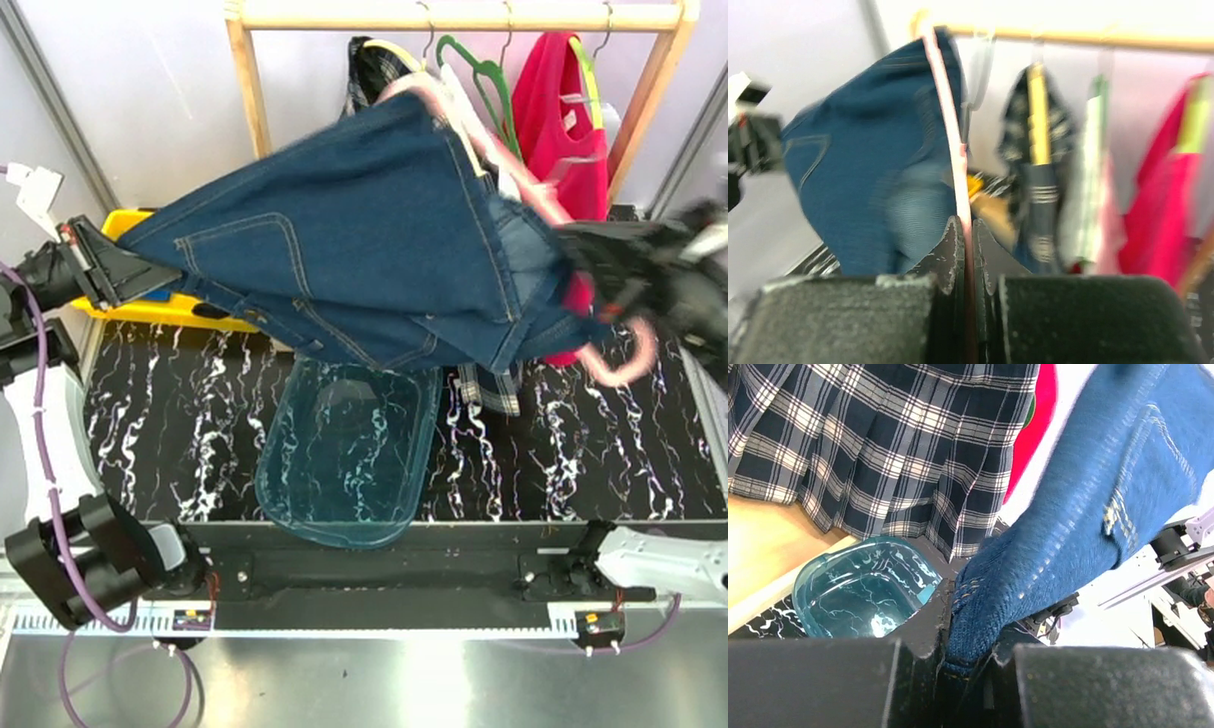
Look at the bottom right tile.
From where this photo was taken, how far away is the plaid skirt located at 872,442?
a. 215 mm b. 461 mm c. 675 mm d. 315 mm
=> b
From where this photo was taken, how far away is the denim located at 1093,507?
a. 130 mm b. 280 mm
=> a
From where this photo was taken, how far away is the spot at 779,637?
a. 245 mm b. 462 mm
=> b
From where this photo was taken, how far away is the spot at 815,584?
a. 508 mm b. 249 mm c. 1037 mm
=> a
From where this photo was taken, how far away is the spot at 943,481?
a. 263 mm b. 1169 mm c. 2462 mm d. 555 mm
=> d
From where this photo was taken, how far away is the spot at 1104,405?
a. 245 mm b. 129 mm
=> b
